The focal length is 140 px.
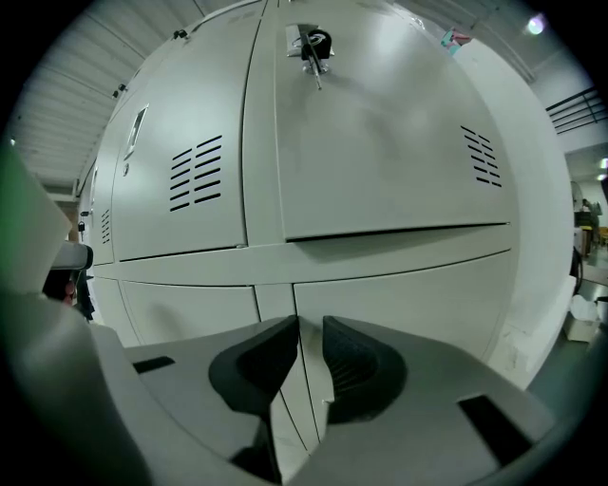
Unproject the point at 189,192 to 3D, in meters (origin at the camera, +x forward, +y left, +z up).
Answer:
(0.114, 0.117, 0.053)

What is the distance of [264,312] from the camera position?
0.117 meters

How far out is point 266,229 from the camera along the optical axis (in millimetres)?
111

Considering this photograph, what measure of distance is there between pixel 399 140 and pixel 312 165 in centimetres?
7.6

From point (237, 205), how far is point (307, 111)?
0.095 meters

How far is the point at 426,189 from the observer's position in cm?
9.0

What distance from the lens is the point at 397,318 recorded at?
0.108 meters

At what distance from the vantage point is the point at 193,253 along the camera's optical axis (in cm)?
11.9

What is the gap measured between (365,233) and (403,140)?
0.084 m

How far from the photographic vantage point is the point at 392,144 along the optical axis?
0.289 ft

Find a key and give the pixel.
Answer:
(314, 43)

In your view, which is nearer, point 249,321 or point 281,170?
point 281,170

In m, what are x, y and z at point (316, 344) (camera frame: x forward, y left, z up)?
(0.115, -0.008, -0.089)

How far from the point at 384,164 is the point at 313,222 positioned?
68 mm

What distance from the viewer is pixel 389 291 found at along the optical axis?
4.21 inches

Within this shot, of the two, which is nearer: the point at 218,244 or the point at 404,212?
the point at 404,212

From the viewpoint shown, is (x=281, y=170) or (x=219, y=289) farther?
(x=219, y=289)

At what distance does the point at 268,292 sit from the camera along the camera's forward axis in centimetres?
11.5
